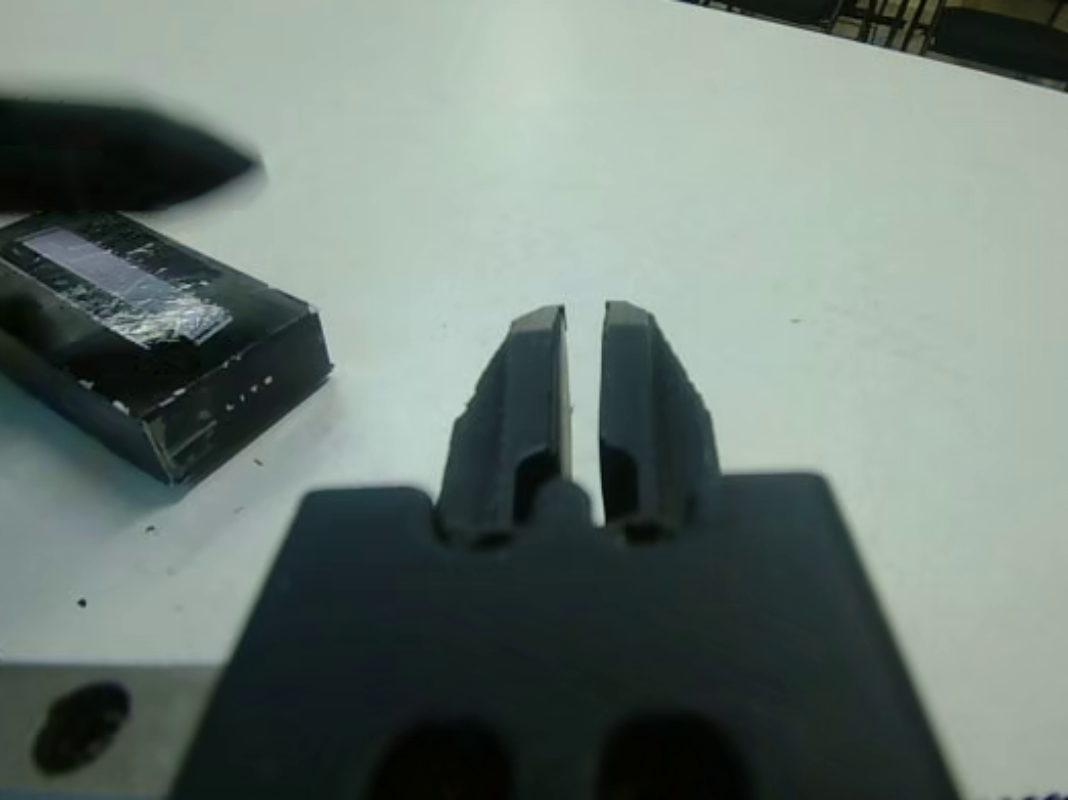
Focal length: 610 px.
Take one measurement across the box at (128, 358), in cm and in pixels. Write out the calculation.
Real size ≈ 6.1 cm
Opposite edges: (92, 435), (183, 245)
Size in pixels = sqrt((183 - 92)^2 + (435 - 245)^2) = 211 px
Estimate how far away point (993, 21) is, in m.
1.821
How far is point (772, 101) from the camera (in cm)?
40.4
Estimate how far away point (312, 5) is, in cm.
48.5
